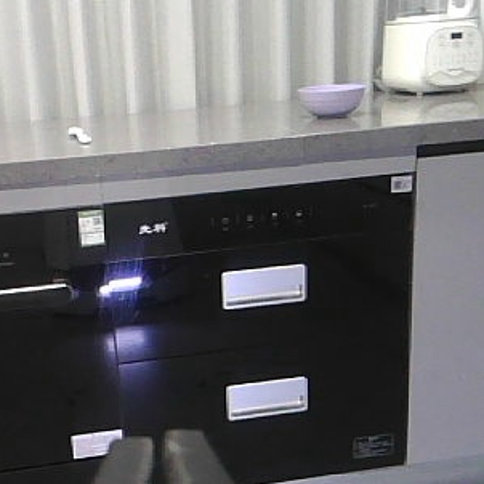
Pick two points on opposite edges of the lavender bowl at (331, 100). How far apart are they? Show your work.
Actual size ≈ 12.0 cm
Opposite edges: (298, 100), (361, 100)
Apparent size = 361 − 298 = 63 px
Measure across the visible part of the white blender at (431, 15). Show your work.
Actual size ≈ 22.0 cm
Opposite edges: (385, 15), (478, 15)
Apparent size = 478 − 385 = 93 px
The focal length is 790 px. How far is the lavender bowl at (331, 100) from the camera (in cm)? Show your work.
Distance = focal length × actual size / apparent size = 790 × 12.0 / 63 = 150.5 cm
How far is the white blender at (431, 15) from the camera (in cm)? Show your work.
Distance = focal length × actual size / apparent size = 790 × 22.0 / 93 = 186.9 cm
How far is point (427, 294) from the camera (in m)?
1.540
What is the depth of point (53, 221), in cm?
138.3
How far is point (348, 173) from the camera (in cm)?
144.1
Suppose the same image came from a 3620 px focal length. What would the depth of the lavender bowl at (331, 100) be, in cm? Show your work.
Distance = focal length × actual size / apparent size = 3620 × 12.0 / 63 = 689.5 cm
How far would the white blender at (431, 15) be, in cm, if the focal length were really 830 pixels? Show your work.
Distance = focal length × actual size / apparent size = 830 × 22.0 / 93 = 196.3 cm
